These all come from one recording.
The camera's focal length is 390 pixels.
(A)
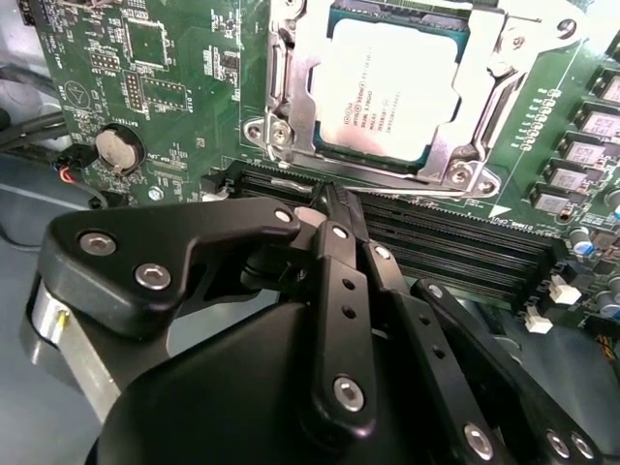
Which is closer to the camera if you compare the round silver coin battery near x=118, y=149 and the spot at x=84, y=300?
The spot at x=84, y=300
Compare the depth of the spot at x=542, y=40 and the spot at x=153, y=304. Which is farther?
The spot at x=542, y=40
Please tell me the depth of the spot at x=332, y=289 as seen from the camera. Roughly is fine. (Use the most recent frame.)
About 9 centimeters
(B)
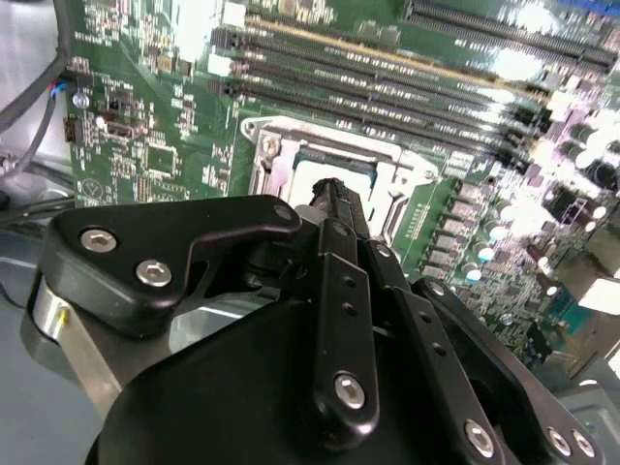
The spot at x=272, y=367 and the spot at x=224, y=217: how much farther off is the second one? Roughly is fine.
About 3 centimeters
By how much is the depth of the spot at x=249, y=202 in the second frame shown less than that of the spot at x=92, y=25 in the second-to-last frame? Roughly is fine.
4 centimeters
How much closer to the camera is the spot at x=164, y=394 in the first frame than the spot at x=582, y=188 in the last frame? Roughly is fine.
14 centimeters
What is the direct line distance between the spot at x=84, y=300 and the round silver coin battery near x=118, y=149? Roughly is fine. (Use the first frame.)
About 13 centimeters
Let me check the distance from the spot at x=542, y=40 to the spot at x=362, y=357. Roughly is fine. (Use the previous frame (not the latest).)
About 11 centimeters
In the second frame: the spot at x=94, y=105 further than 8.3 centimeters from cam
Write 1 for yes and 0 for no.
1
